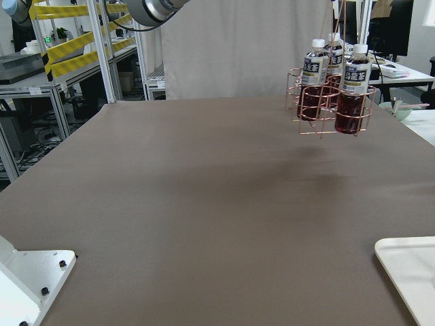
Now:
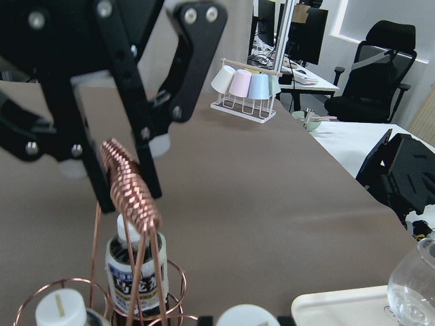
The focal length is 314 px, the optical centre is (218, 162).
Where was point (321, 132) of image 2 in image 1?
[412, 120]
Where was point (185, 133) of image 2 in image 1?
[274, 127]
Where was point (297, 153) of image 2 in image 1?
[383, 137]
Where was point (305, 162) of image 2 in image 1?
[391, 143]
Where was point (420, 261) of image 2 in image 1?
out of view
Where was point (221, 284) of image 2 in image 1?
[313, 231]
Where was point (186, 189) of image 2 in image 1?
[279, 167]
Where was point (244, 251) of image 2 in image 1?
[332, 210]
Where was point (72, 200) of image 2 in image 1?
[191, 176]
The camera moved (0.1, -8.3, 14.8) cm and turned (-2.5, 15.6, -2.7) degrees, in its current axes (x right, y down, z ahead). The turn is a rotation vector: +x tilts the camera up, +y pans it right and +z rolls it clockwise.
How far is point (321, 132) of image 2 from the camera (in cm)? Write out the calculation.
Match in image 1: (412, 120)
Lens distortion: small
Corrected for the turn = (412, 120) rotated by (2.5, -15.6, 2.7) degrees = (311, 118)
Shift in y = 118 − 132 = -14 px
Pixels from centre = 118 − 162 = -44 px
Depth = (focal length × move down − pixels from centre × move ahead) / shift = (314 × (-8.3) − (-44) × 14.8) / (-14) = (-2606.2 − (-651.2)) / (-14) = -1955 / (-14) = 139.6 cm
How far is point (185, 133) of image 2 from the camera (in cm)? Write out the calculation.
Match in image 1: (274, 127)
Lens distortion: small
Corrected for the turn = (274, 127) rotated by (2.5, -15.6, 2.7) degrees = (190, 114)
Shift in y = 114 − 133 = -19 px
Pixels from centre = 114 − 162 = -48 px
Depth = (focal length × move down − pixels from centre × move ahead) / shift = (314 × (-8.3) − (-48) × 14.8) / (-19) = (-2606.2 − (-710.4)) / (-19) = -1895.8 / (-19) = 99.8 cm
